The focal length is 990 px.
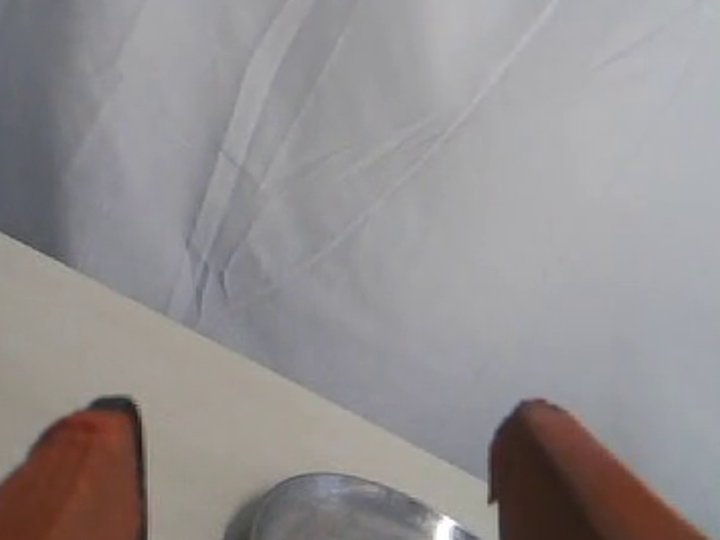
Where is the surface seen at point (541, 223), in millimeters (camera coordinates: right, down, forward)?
(141, -37, 779)

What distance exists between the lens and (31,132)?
0.726 meters

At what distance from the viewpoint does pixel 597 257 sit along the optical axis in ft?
2.601

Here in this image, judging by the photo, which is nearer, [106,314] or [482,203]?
[106,314]

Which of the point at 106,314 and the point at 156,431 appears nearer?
the point at 156,431

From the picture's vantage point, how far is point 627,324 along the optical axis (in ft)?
2.674

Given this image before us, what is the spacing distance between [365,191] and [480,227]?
0.095m

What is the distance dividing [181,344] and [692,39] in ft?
1.422

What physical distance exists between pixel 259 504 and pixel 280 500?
0.057ft

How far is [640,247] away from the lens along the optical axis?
0.792 meters

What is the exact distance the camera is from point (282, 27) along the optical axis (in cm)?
71.4

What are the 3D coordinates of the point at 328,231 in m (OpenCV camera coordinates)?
(-0.024, -0.030, 0.768)

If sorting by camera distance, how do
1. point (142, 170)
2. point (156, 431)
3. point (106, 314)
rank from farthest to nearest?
point (142, 170), point (106, 314), point (156, 431)

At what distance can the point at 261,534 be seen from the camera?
0.497 m

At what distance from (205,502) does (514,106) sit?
388mm

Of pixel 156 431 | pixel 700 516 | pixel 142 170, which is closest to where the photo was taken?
pixel 156 431

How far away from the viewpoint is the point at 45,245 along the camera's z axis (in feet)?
2.471

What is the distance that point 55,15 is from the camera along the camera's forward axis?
691 millimetres

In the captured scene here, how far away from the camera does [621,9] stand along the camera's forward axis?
729mm

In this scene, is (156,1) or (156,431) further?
(156,1)

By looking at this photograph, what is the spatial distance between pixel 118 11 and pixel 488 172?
299 millimetres

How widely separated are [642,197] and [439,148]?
0.163 meters

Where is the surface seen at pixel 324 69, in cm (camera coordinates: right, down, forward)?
(-2.6, -14.8, 72.5)
